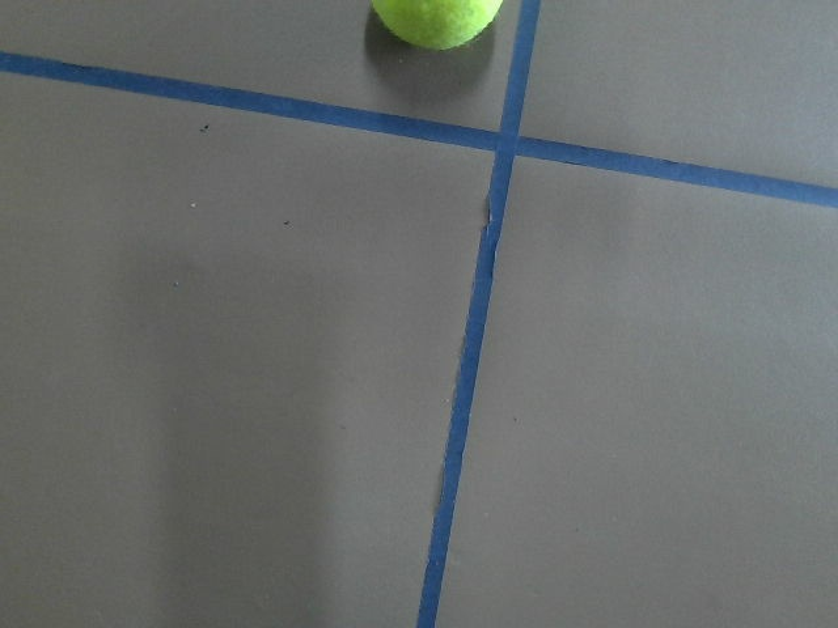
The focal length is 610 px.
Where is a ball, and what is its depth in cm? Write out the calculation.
Pixel: (437, 20)
Edges: (384, 25), (489, 25)
Apparent size = 489 - 384 = 105 px
True size ~ 4.9 cm
Distance = focal length * true size / apparent size = 610 * 4.9 / 105 = 28.5 cm
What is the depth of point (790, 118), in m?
0.321
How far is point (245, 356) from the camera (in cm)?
32.7
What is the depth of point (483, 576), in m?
0.338
